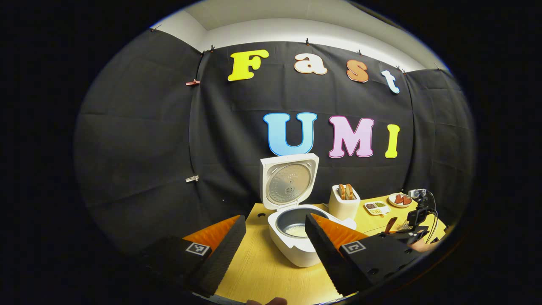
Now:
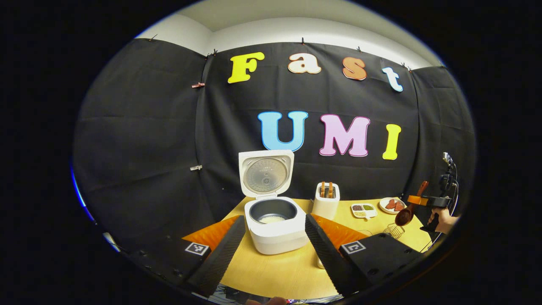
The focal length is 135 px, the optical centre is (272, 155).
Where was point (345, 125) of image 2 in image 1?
[352, 126]
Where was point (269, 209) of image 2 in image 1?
[295, 219]
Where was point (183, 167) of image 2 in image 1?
[177, 179]
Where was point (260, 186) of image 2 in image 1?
[282, 196]
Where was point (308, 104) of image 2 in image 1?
[316, 105]
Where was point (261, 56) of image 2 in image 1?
[266, 54]
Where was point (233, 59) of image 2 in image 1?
[233, 55]
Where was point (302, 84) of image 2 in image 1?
[310, 85]
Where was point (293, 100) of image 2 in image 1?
[301, 100]
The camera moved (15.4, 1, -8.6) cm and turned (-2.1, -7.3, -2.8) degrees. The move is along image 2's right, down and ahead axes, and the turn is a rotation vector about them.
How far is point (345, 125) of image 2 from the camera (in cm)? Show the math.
Same point in image 1: (352, 126)
Lens distortion: too large to triangulate
Depth ≈ 76.2 cm
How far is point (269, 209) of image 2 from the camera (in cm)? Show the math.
Same point in image 1: (295, 219)
Lens distortion: too large to triangulate
Depth ≈ 60.2 cm
